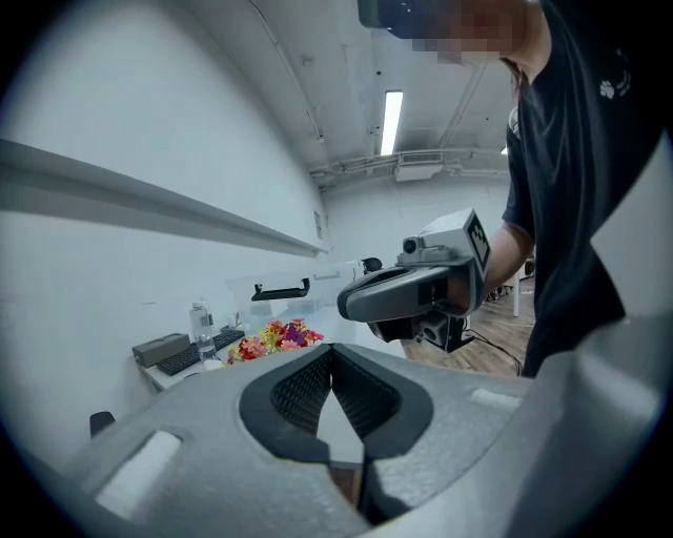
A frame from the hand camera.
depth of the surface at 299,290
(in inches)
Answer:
15.5 inches.
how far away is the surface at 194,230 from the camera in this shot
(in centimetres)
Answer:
It's roughly 77.4 centimetres from the lens.
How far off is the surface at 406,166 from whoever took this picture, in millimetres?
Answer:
Roughly 2685 millimetres from the viewpoint.
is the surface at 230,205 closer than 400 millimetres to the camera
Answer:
no
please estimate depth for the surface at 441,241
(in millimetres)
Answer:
I'd estimate 161 millimetres.
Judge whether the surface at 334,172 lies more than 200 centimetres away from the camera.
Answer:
yes
